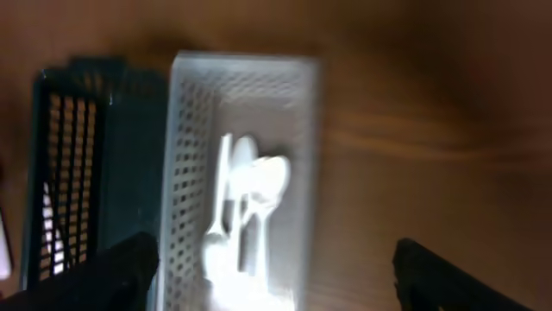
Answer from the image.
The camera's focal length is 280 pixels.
(1) How much more forward travel do the fingers need to be level with the white basket seen at x=241, y=103? (Unit: centimetres) Roughly is fine. Answer in a sentence.
Solution: Counting only the direction the gripper points, the white basket seen at x=241, y=103 is ahead of the jaw tips by 24 centimeters.
(2) Estimate the left/right move needed to align the gripper with the dark basket seen at x=86, y=155. (Unit: centimetres) Roughly is fine. Answer in a sentence.
Solution: The left/right displacement of the dark basket seen at x=86, y=155 relative to the tool tip is 21 centimeters to the left.
(3) How far laterally do the gripper fingers have to travel to be aligned with the white basket seen at x=241, y=103? (Unit: centimetres) Roughly is fine. Answer in a sentence.
Solution: The off-center distance of the white basket seen at x=241, y=103 from the gripper centerline is 4 centimeters to the left.
